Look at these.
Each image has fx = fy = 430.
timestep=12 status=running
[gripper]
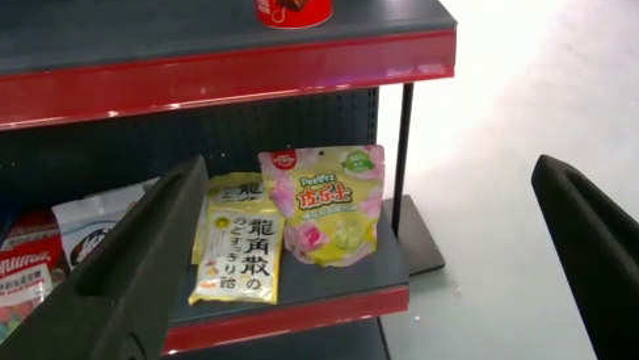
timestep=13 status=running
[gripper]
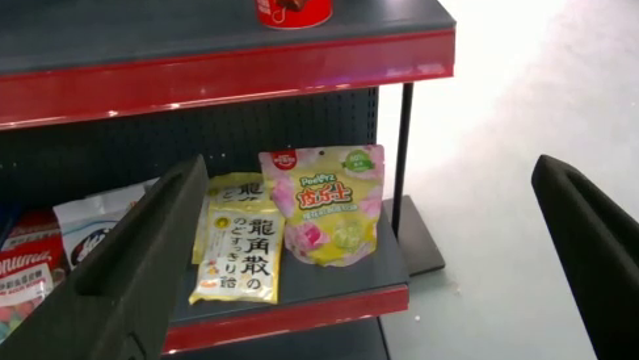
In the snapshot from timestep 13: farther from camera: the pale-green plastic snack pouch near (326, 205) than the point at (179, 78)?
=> Yes.
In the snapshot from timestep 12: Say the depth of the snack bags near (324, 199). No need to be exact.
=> About 0.64 m.
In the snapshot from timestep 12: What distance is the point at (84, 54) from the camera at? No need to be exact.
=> Approximately 0.34 m.
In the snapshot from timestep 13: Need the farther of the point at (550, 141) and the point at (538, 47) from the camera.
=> It's the point at (538, 47).
